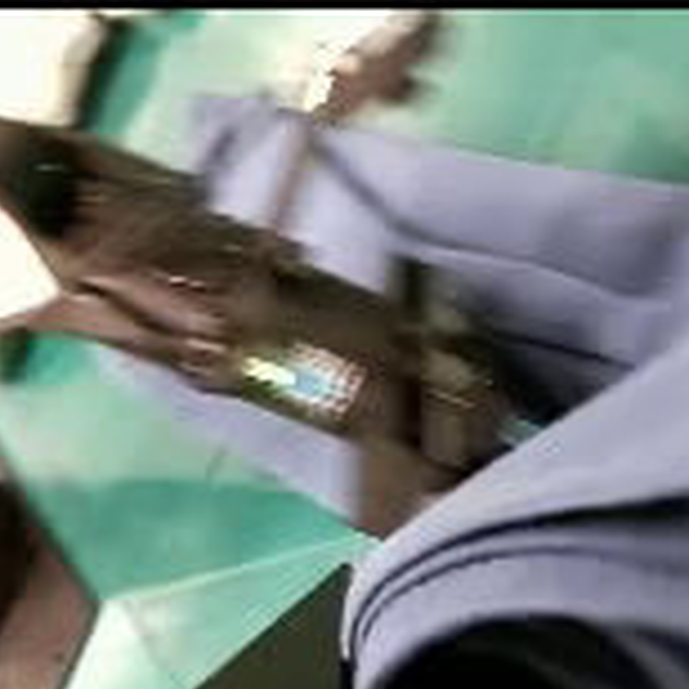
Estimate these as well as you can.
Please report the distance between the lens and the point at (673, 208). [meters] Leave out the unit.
0.387
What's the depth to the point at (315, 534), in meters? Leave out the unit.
0.515
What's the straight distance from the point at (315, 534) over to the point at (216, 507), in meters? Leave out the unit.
0.081
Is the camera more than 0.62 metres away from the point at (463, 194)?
No.
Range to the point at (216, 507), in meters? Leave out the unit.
0.572
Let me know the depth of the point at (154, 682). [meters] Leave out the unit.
0.603
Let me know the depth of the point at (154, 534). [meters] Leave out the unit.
0.613
